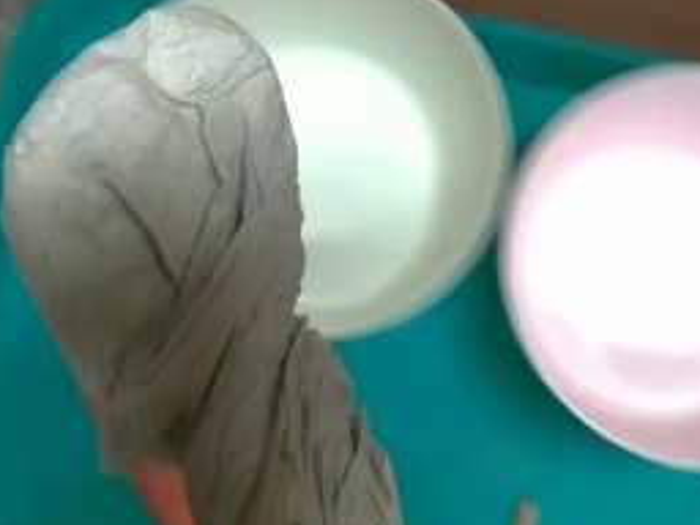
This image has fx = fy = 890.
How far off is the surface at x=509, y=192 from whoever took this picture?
The surface at x=509, y=192 appears at a camera distance of 28.4 cm.
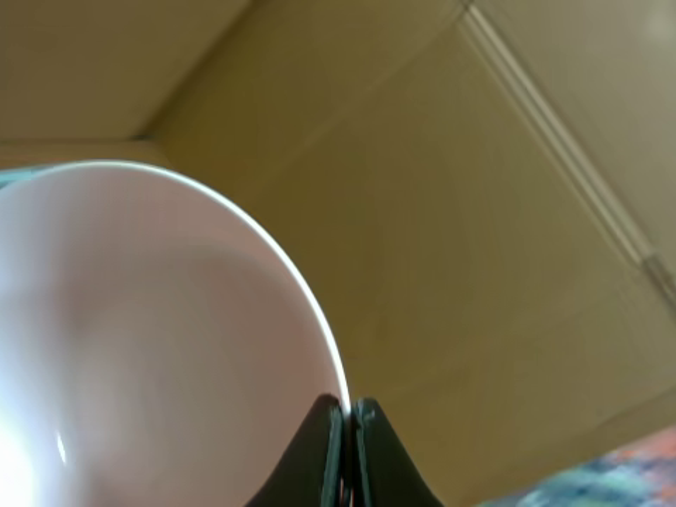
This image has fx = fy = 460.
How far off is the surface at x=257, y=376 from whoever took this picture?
The surface at x=257, y=376 appears at a camera distance of 12.5 cm.
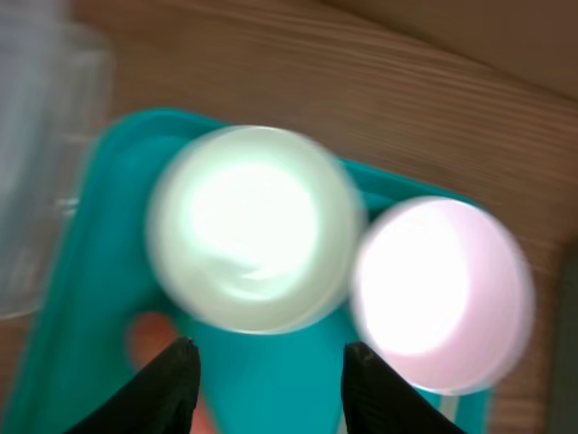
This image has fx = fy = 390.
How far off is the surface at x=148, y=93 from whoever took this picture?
The surface at x=148, y=93 appears at a camera distance of 26.8 cm.
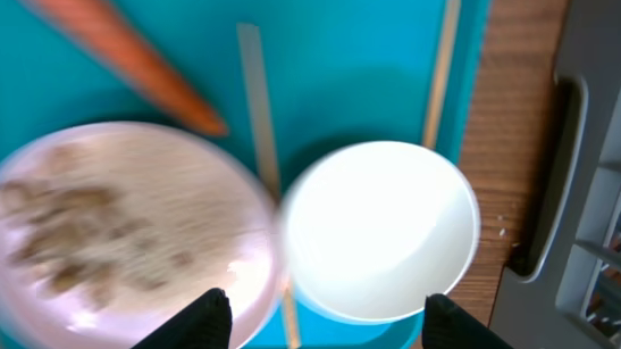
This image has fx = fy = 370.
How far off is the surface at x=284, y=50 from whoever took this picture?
The surface at x=284, y=50 appears at a camera distance of 22.6 cm.
